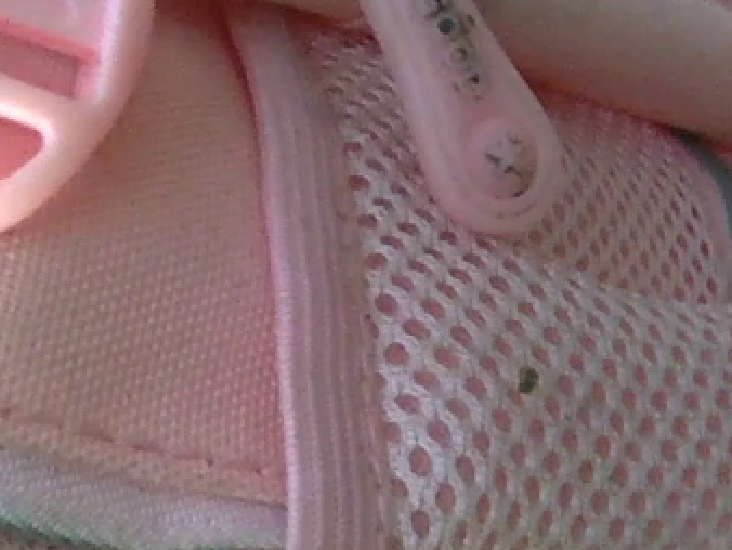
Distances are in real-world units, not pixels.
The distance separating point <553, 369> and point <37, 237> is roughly 5 centimeters.
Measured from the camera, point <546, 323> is 8 centimeters away.
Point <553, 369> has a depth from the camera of 8 centimeters.
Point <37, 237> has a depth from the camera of 6 centimeters.
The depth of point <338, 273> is 8 centimeters.
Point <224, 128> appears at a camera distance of 8 centimeters.
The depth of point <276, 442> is 7 centimeters.
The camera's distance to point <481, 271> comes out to 8 centimeters.
